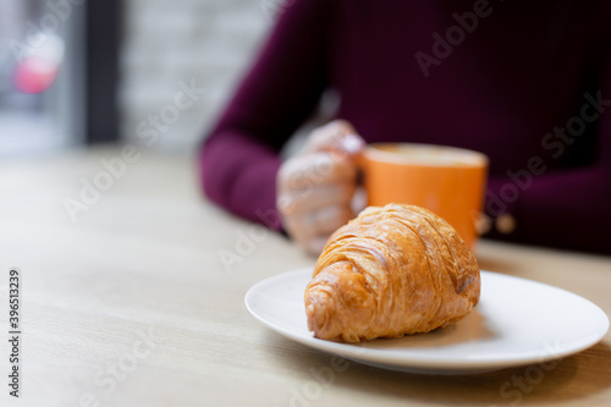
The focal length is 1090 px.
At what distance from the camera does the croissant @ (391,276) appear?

About 61.2 cm

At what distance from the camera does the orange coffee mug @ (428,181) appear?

About 81.3 cm

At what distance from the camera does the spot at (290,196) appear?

About 87.2 cm

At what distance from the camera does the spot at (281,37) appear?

About 113.7 cm

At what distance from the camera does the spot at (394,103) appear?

About 110.5 cm

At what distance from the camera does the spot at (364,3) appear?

About 111.7 cm

